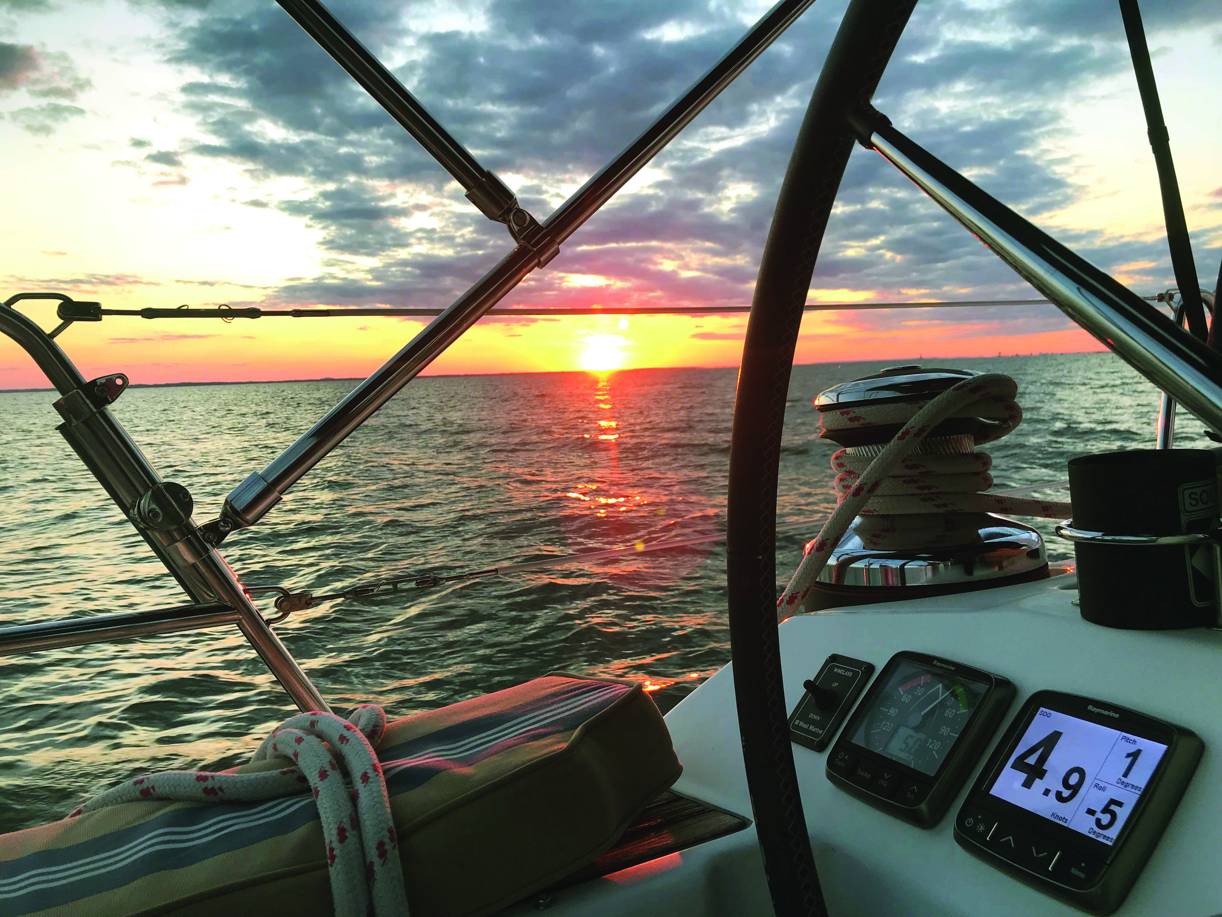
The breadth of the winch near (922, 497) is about 16.5 cm.
